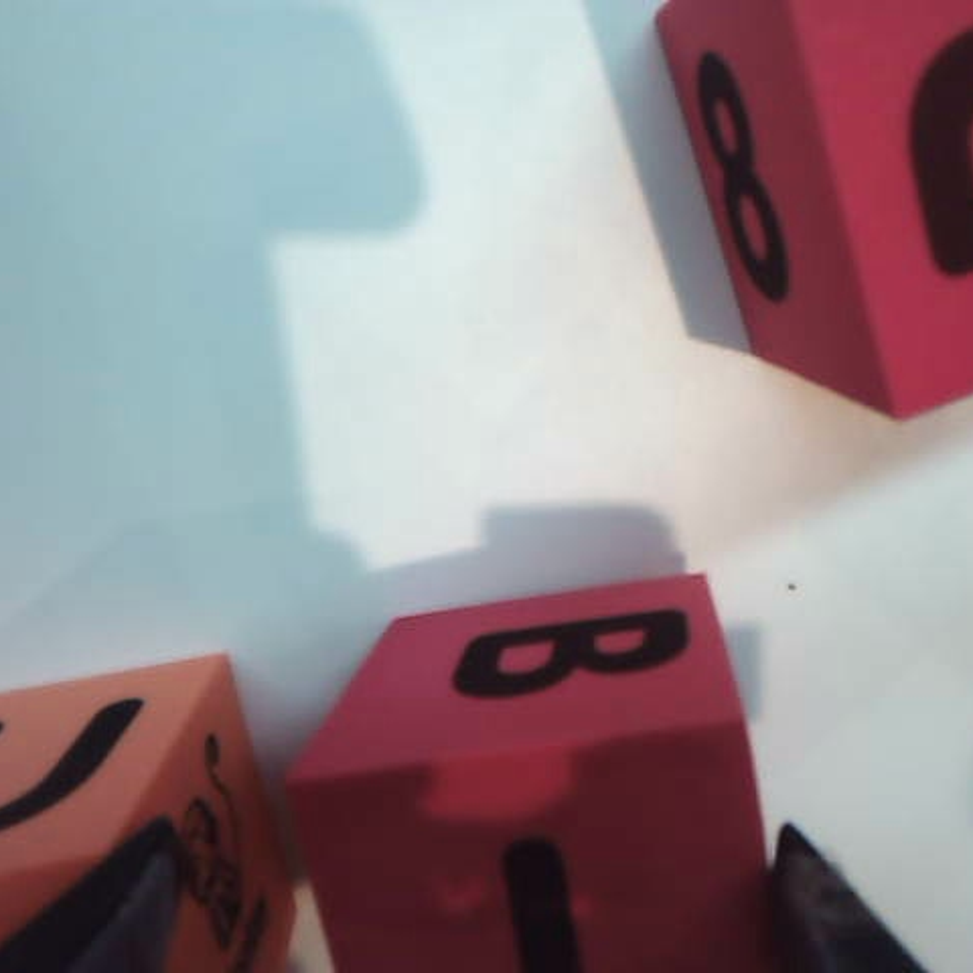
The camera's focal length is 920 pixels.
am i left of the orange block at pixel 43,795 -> No
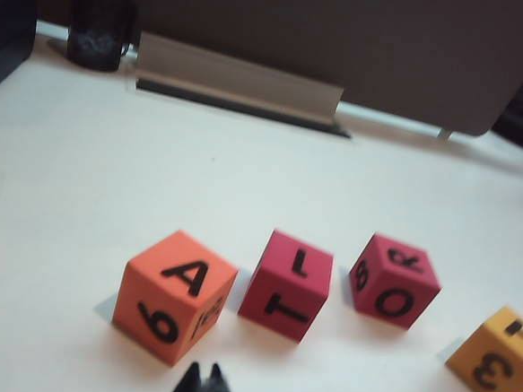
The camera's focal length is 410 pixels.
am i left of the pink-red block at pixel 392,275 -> Yes
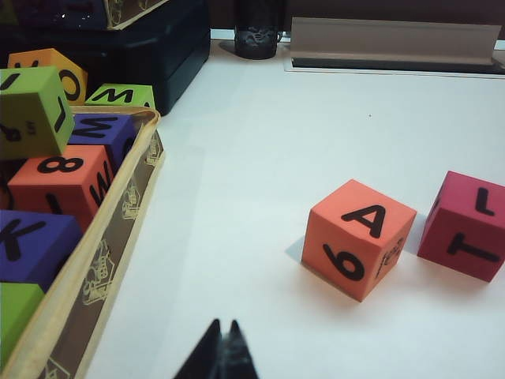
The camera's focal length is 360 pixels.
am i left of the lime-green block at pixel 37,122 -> No
